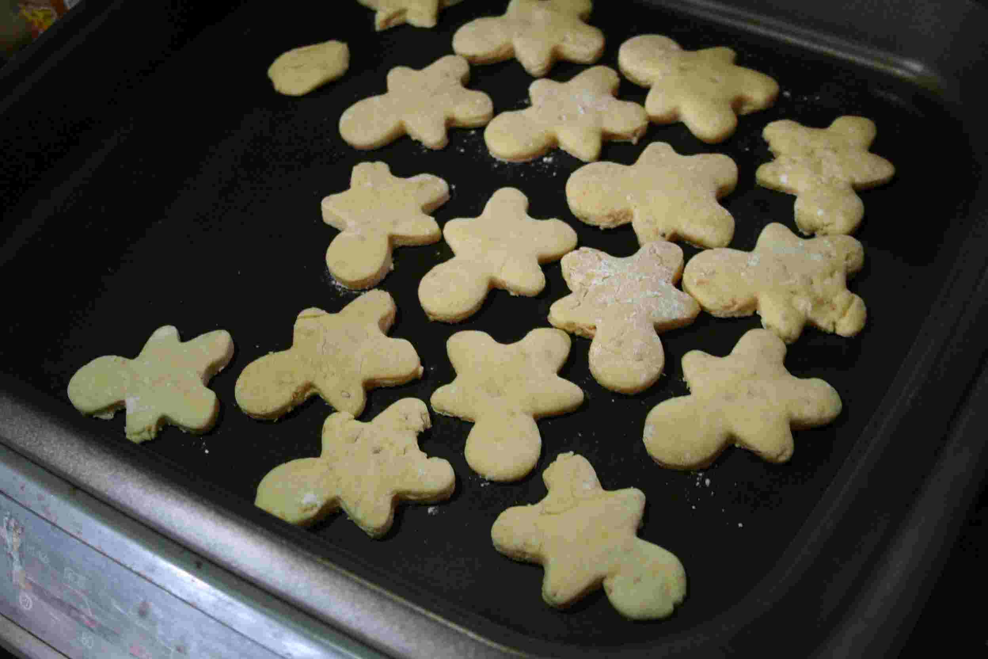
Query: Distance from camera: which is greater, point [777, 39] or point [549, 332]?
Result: Point [777, 39].
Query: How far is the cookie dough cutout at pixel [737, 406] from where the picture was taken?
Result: Approx. 22.9 inches.
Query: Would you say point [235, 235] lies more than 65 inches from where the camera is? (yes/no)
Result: No.
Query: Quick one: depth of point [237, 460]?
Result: Approx. 23.1 inches.
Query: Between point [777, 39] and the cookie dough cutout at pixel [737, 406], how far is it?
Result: Approx. 8.9 inches.
